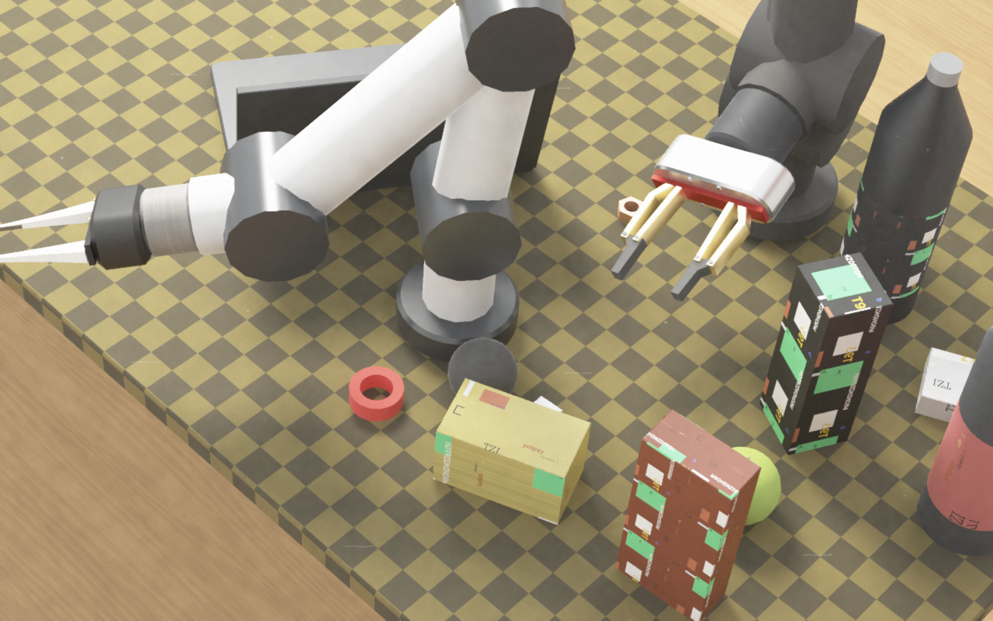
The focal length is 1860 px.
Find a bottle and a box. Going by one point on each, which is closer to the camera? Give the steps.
Bottle: at (910, 182), depth ~ 174.3 cm
Box: at (686, 515), depth ~ 155.3 cm
Compare the depths: 155.3 < 174.3
Closer to the camera: box
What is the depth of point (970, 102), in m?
3.177
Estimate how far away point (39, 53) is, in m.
2.079
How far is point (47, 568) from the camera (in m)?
2.429
